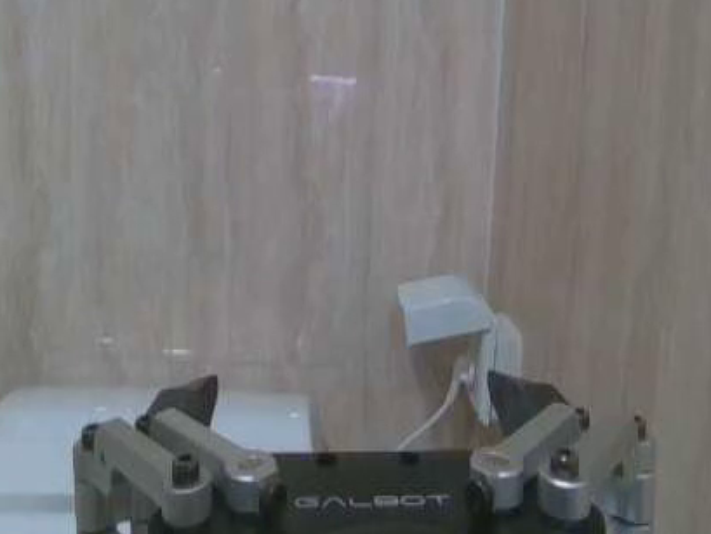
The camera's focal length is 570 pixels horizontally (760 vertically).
I'd like the distance from the camera to pixel 299,84. [m] No need to be exact.
Answer: 0.83
I want to know how far pixel 355,47 is from the camera. [m] No need to be exact.
Answer: 0.83
Give me the range from the camera to pixel 489,261. [m] No need to be exact.
Answer: 0.89
Is pixel 98,334 more than 2 m from where the picture was taken?
Answer: no
Depth reading at pixel 117,178 in m? No need to be exact.
Answer: 0.82
dist pixel 275,72 to pixel 66,61 in m? No need to be exact.
Answer: 0.30
How far is pixel 117,178 from pixel 355,47 in m? No need to be exact.
Answer: 0.39
How far back from the lens is pixel 66,61 in m? No need to be exact.
Answer: 0.79
